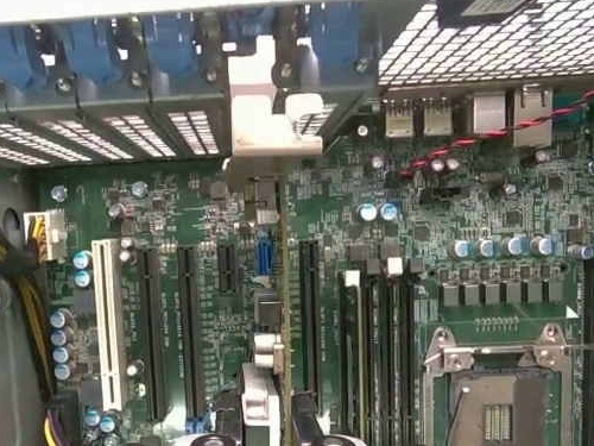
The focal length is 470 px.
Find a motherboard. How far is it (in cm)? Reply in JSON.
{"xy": [437, 289], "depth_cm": 23.7}
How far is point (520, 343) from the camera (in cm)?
23.7
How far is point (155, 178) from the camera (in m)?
0.24
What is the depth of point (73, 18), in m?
0.09
